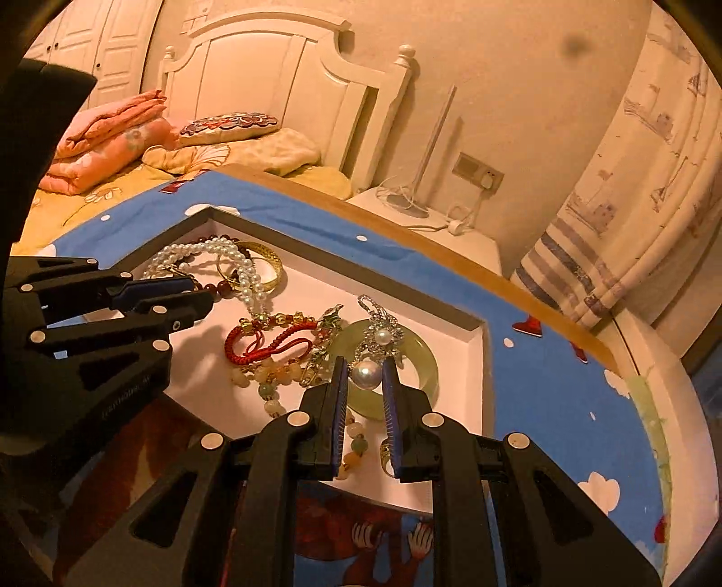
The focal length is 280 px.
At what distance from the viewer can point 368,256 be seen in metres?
0.305

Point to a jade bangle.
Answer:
[427, 361]

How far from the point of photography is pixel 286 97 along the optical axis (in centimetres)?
88.7

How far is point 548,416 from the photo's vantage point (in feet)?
0.671

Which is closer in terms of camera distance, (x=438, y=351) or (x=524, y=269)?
(x=438, y=351)

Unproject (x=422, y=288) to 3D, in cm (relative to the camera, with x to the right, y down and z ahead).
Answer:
(6.3, -1.0, 29.1)

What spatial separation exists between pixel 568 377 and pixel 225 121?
107.5 cm

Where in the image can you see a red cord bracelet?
[257,348]

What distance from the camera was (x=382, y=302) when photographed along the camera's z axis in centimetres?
24.7

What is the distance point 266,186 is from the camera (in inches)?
15.22

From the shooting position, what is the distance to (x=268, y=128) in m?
0.816

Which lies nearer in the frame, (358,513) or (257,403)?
(358,513)

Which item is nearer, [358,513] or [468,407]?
[358,513]

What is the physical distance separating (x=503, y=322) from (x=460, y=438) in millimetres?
261

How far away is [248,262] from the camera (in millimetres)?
202

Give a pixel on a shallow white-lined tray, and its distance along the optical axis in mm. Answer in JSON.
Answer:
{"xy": [361, 271], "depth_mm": 240}

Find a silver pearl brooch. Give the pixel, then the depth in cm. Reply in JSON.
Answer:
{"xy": [381, 337], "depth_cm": 19.0}

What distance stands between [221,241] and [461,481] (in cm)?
23.6

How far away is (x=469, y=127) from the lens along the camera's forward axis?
78.0cm

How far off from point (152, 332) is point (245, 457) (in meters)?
0.066

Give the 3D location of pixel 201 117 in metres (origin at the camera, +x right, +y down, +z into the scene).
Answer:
(-0.855, -0.954, 1.051)
